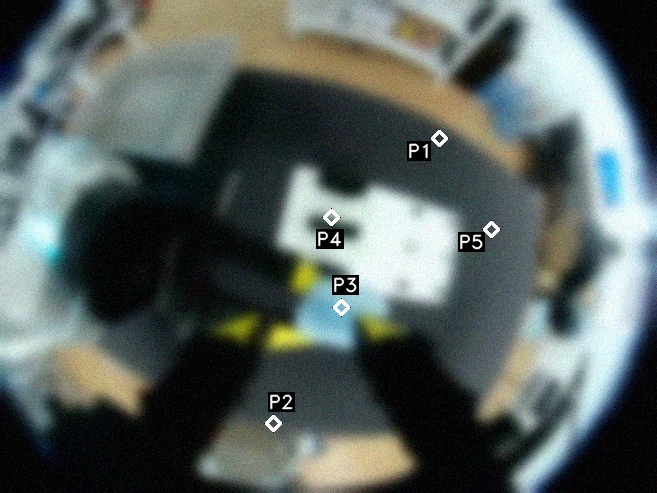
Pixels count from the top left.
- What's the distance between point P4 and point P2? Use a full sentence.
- Taking depth into account, point P4 and point P2 are 40.2 cm apart.
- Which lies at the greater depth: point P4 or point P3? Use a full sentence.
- Of the pair point P4 and point P3, the one farther out is point P4.
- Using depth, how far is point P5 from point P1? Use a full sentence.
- The distance of point P5 from point P1 is about 21.5 cm.
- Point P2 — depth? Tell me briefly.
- Point P2 is at a depth of 30.2 cm.
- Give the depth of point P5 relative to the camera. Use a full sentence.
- The distance between the lens and point P5 is 34.3 cm.
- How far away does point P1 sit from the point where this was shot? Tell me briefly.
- Point P1 appears at a camera distance of 33.5 cm.
